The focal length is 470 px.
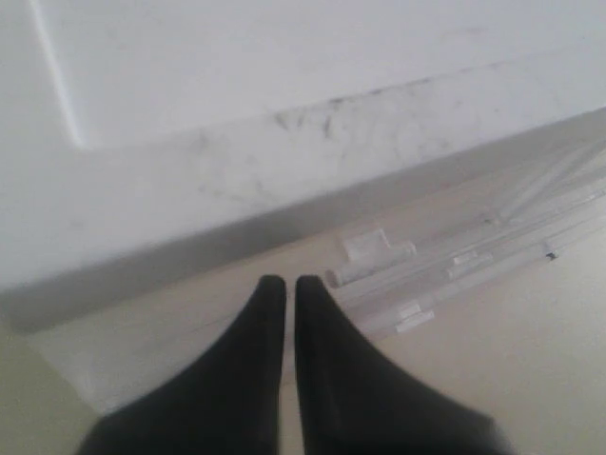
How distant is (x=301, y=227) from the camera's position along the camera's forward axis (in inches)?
2.88

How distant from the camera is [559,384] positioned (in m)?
0.296

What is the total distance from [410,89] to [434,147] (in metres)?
0.012

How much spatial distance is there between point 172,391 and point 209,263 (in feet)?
0.059

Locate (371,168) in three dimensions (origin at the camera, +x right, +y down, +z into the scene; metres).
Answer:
(0.010, -0.009, 0.071)

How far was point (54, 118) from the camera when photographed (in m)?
0.064

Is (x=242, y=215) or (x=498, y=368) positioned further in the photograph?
(x=498, y=368)

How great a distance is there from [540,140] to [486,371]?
0.763ft

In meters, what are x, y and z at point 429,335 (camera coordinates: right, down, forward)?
(0.077, 0.066, 0.292)

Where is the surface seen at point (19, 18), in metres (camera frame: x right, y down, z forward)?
(-0.044, -0.032, 0.072)

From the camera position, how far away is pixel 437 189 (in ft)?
0.286

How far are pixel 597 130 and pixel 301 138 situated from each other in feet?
0.237

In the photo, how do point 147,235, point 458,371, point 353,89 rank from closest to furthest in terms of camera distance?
point 147,235 → point 353,89 → point 458,371

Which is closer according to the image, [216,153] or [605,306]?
[216,153]

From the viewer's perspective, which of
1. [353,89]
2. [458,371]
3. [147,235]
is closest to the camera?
[147,235]

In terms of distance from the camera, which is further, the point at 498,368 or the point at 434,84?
the point at 498,368

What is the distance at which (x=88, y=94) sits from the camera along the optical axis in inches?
2.71

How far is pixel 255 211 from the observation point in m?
0.063

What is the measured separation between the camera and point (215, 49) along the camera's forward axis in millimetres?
78

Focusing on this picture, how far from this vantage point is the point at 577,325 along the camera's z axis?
0.318 metres

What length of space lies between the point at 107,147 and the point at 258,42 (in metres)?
0.034

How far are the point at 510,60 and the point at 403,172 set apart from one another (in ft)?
0.131

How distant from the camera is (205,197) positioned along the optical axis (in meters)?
0.062
